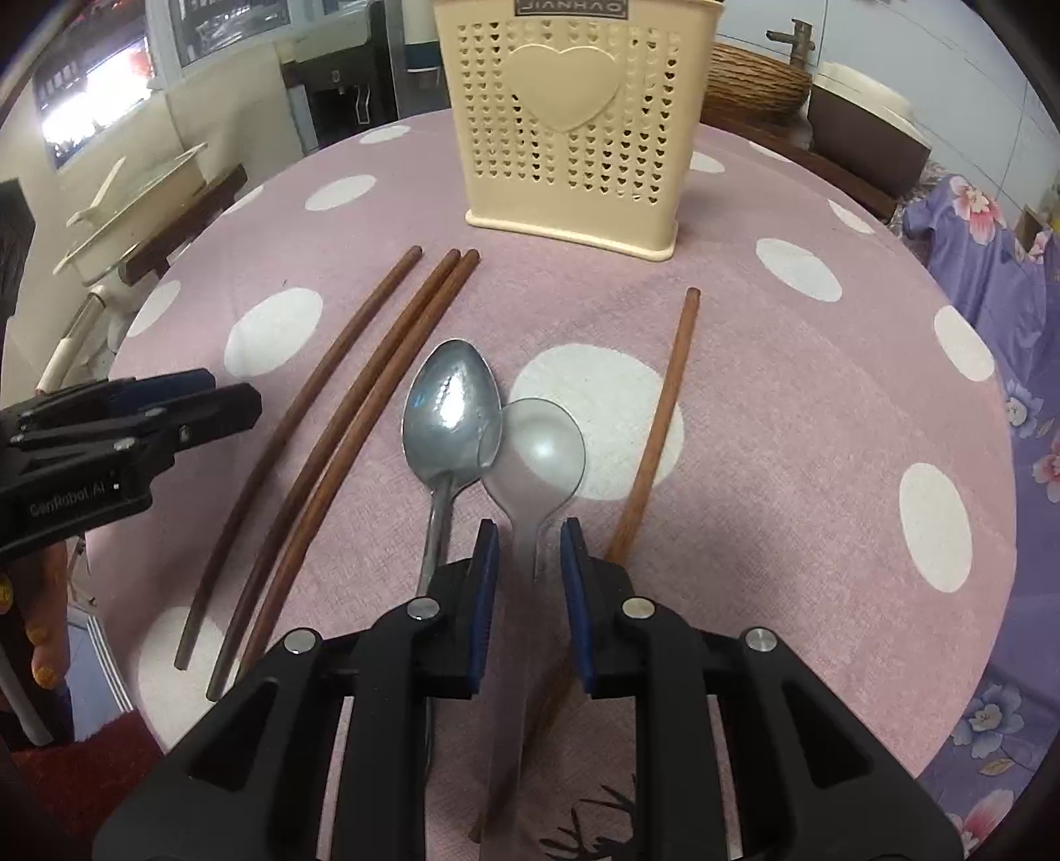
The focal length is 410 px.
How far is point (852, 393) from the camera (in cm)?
16.1
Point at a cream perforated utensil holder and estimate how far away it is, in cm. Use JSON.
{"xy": [576, 114], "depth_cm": 15.7}
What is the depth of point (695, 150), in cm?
34.5
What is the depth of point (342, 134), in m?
0.747
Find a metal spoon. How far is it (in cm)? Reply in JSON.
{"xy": [454, 399], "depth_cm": 14.6}
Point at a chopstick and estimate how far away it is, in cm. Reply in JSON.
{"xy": [410, 258], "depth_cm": 21.5}
